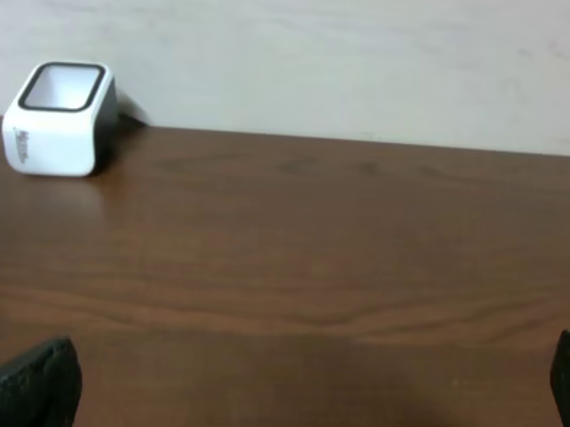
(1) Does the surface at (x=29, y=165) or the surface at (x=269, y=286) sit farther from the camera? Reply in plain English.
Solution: I'd go with the surface at (x=29, y=165).
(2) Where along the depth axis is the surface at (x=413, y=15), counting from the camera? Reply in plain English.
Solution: That's 515 millimeters.
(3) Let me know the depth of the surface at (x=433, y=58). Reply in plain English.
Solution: The camera is 539 millimeters from the surface at (x=433, y=58).
